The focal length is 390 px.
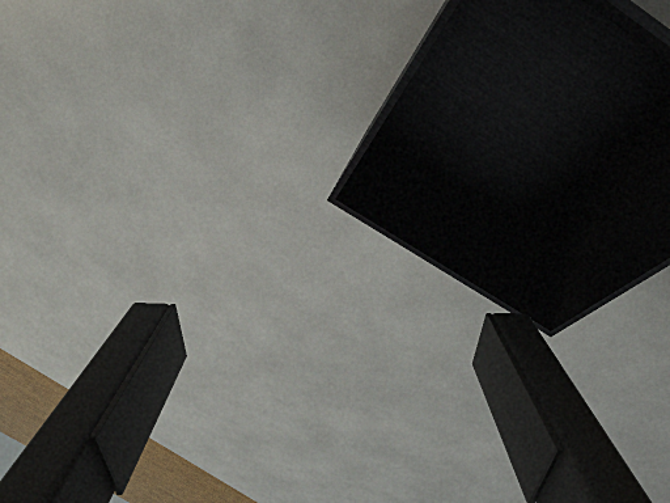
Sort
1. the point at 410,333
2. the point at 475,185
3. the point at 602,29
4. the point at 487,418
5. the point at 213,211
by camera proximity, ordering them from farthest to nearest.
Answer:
the point at 487,418 > the point at 410,333 > the point at 213,211 > the point at 475,185 > the point at 602,29

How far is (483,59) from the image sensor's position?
0.17 m

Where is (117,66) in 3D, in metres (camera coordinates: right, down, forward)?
(-0.126, -0.107, 0.225)

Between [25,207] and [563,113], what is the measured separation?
392 millimetres

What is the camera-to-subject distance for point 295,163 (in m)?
0.23

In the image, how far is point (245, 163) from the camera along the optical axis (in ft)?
0.79

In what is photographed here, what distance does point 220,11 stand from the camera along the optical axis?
0.19 metres

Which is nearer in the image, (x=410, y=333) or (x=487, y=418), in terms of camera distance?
(x=410, y=333)

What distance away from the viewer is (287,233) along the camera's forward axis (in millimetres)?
266

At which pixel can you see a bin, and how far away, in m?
(526, 153), 0.191 m

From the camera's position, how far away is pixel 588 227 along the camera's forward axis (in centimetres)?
17.4

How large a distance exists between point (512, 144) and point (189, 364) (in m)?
0.37

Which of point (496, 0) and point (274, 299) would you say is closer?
point (496, 0)

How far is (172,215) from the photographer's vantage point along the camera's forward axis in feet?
0.94

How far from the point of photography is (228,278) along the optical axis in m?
0.31

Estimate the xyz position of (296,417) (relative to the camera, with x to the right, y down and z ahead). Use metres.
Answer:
(-0.041, 0.177, 0.415)

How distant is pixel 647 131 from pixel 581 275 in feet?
0.24

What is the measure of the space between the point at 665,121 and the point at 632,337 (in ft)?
0.46
